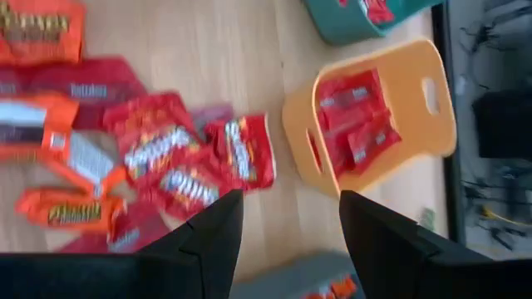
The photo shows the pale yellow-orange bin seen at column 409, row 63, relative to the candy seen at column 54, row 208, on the right.
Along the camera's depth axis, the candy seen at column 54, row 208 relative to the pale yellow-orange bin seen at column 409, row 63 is closer.
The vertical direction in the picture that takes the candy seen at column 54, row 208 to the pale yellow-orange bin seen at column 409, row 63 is up.
